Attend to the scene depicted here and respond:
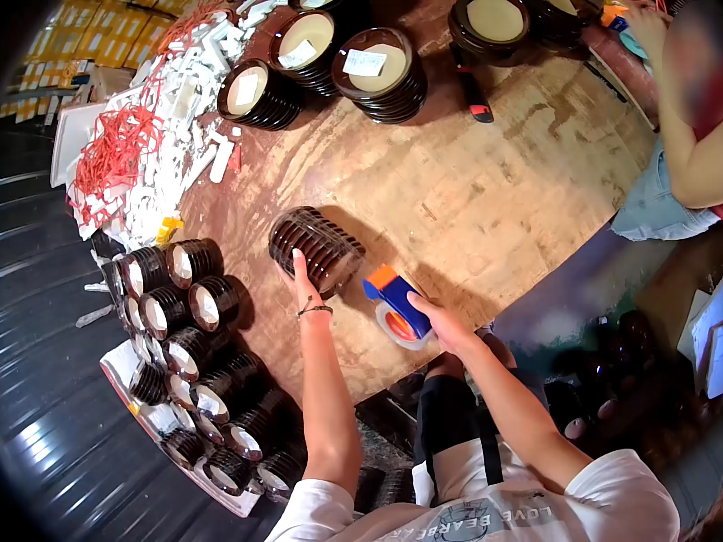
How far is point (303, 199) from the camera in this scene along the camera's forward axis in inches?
25.85

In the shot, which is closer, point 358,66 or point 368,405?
point 358,66

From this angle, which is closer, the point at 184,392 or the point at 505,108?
the point at 505,108

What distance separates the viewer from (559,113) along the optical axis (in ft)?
1.370

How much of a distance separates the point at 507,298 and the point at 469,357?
206mm

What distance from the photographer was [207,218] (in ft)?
2.545

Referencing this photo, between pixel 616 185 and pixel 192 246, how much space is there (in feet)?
3.628

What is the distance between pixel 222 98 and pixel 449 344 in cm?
68.2

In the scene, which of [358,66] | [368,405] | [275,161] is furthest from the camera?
[368,405]

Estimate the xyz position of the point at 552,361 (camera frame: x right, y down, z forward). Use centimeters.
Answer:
(103.7, 50.2, 119.5)

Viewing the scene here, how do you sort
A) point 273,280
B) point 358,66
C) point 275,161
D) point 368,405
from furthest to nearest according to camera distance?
point 368,405 → point 273,280 → point 275,161 → point 358,66

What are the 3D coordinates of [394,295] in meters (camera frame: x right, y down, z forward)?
(0.058, 0.043, 0.486)

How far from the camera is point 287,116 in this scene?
0.541 metres

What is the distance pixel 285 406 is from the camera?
2.517 ft

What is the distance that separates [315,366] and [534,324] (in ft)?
3.949

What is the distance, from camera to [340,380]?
44.1cm

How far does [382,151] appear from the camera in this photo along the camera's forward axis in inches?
22.54

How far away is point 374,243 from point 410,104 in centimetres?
31.1

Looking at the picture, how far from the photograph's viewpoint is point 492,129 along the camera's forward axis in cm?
48.2

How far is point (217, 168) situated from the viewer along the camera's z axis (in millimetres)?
702

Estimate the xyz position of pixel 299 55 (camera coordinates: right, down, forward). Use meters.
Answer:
(-0.133, -0.419, 0.411)

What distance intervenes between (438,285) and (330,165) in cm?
37.4

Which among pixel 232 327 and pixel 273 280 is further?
pixel 232 327
